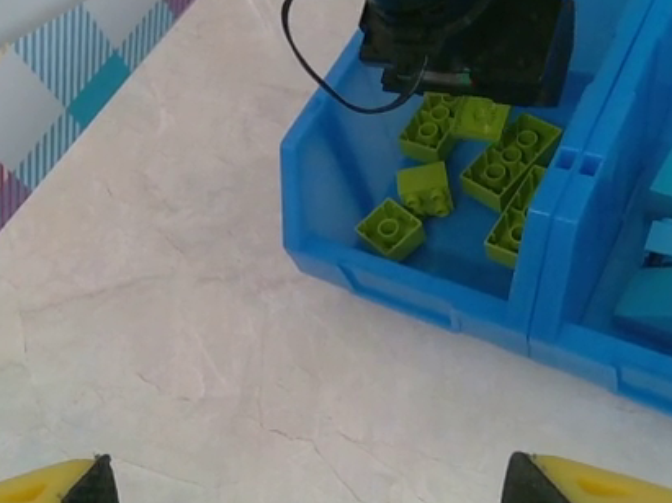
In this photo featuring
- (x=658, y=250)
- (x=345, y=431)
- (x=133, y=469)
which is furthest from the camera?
(x=133, y=469)

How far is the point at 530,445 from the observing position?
1.141 ft

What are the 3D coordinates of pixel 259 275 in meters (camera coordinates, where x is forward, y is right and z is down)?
(0.456, -0.055, 0.017)

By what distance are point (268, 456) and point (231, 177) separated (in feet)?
0.747

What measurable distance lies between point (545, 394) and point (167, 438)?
0.233m

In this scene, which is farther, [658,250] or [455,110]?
[455,110]

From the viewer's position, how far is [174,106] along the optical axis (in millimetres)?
580

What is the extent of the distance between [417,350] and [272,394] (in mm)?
95

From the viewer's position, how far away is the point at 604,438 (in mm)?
340

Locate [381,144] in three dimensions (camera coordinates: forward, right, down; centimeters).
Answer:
(43.1, 3.0, -7.1)

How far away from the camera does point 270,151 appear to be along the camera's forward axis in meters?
0.516

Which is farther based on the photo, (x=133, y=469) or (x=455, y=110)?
(x=455, y=110)

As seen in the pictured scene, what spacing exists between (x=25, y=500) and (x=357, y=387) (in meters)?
0.325

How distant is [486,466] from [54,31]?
556mm

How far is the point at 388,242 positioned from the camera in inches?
16.27

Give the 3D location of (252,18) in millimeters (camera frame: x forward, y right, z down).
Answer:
(614, -81, -225)

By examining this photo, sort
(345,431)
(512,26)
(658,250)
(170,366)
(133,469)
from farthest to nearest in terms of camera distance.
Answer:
(170,366) > (133,469) > (345,431) > (658,250) > (512,26)

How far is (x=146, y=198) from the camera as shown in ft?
1.734

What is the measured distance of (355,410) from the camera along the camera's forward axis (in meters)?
0.384

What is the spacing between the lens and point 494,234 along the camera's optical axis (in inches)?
15.32

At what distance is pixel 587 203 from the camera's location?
0.949ft

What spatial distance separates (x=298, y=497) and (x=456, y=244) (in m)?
0.184

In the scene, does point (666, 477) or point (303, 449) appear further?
point (303, 449)
